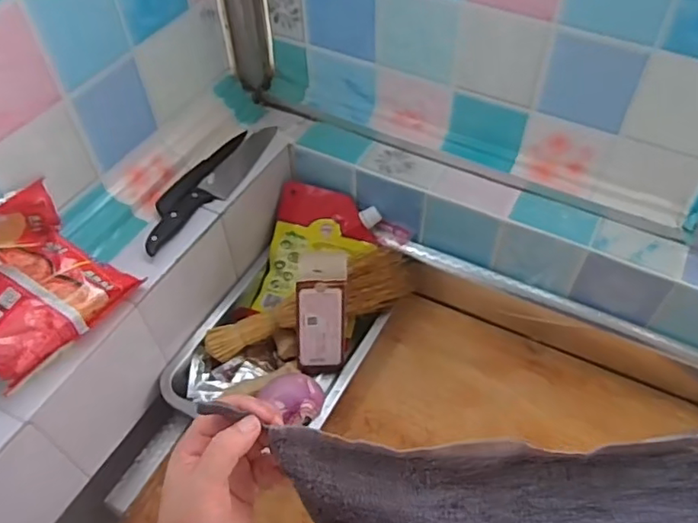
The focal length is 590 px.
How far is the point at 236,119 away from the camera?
80.1 cm

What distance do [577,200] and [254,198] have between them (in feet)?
1.351

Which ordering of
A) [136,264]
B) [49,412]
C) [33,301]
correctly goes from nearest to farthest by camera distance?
[33,301] → [136,264] → [49,412]

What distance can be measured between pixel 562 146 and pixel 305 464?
1.616 feet

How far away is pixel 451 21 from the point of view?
0.659 m

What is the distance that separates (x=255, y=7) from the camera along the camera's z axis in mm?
764

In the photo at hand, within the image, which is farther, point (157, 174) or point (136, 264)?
point (157, 174)

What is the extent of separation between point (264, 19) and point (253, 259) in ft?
1.004

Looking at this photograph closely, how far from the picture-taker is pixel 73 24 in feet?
1.920

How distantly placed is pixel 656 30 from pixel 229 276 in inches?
21.39

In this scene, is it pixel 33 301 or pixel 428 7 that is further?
pixel 428 7

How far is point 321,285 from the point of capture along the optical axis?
2.240 feet

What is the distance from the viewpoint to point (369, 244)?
2.492 ft

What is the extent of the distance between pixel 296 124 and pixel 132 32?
8.99 inches

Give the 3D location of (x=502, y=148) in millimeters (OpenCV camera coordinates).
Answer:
(189, -135, 725)

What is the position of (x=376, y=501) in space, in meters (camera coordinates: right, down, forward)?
(0.018, 0.160, 0.376)

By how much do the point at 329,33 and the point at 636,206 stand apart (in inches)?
17.18

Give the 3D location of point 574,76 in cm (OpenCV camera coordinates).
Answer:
(23.8, -19.2, 62.8)

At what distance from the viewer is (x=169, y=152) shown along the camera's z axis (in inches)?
29.37

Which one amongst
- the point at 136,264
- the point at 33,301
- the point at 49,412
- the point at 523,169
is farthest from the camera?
the point at 49,412

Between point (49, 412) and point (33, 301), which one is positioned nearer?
point (33, 301)

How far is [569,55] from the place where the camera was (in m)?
0.617

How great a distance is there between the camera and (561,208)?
699 mm
